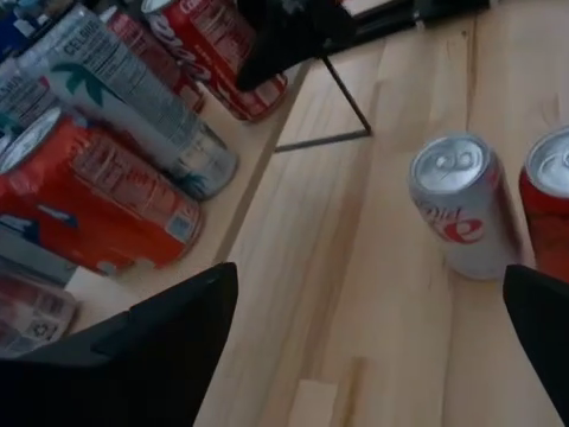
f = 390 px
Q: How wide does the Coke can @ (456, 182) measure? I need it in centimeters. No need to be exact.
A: 6 cm.
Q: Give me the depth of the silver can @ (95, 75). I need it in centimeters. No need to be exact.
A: 24 cm.
